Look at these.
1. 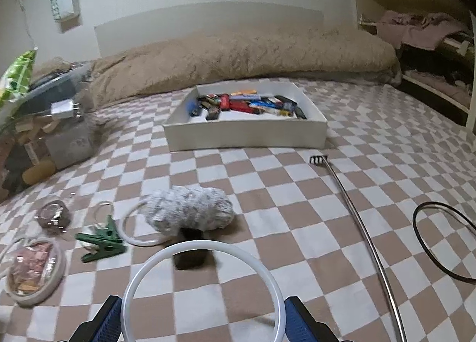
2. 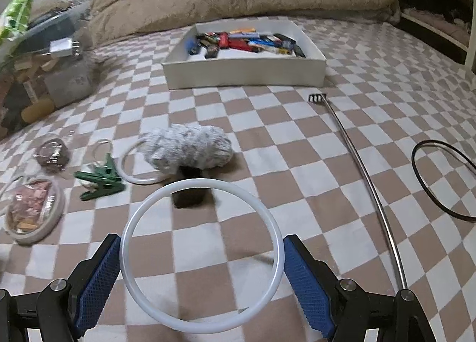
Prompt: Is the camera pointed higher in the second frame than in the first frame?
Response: No.

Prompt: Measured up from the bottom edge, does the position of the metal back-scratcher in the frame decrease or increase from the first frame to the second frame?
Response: Increase.

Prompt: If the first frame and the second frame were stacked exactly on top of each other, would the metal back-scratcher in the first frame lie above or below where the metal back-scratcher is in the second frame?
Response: Below.

